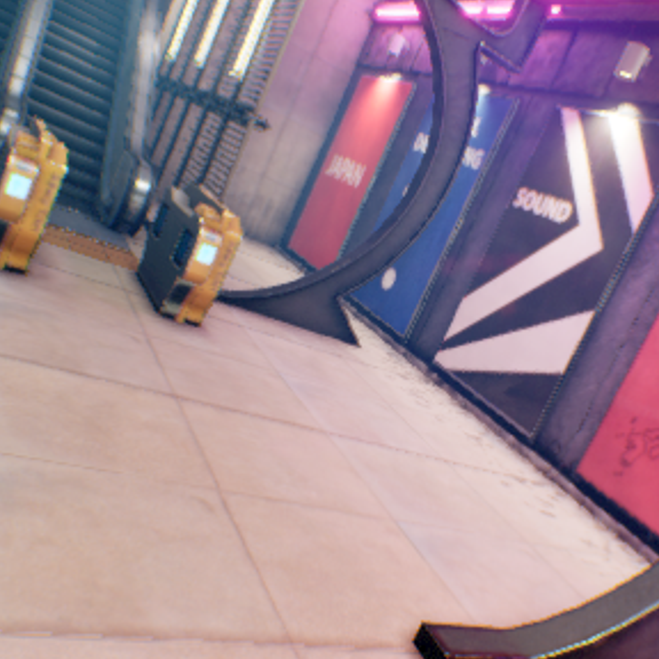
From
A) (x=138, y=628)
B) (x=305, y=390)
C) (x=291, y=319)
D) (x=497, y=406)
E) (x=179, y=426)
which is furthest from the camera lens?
(x=291, y=319)

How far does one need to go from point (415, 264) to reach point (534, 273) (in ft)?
10.0

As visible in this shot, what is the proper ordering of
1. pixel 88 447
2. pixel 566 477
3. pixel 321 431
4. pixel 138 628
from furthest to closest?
pixel 566 477 > pixel 321 431 > pixel 88 447 > pixel 138 628

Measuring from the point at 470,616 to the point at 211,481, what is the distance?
1.97 meters

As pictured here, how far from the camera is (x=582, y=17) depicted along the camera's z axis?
10.7m

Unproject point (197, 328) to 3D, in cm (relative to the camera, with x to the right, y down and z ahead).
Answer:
(-146, -1, 871)

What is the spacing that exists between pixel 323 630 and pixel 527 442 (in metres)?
6.12

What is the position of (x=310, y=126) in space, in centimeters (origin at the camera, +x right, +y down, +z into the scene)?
(-36, -486, 1788)

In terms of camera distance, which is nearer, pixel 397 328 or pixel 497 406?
pixel 497 406

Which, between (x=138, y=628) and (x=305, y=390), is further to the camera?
(x=305, y=390)

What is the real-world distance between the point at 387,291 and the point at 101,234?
489 centimetres

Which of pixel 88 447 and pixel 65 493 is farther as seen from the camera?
pixel 88 447

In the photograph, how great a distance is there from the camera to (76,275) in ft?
28.5

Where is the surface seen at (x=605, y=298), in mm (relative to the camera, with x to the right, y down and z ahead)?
(3510, -386, 8900)

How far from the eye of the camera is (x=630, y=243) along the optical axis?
28.8ft

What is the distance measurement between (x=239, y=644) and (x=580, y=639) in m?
2.22

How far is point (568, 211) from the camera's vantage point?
9852mm

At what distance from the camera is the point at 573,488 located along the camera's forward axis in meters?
8.45

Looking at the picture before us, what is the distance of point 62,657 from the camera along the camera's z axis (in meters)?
3.13

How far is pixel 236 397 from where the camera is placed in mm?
7008

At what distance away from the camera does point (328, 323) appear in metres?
11.2

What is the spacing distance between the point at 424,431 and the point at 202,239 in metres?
3.31

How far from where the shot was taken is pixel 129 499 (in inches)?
177
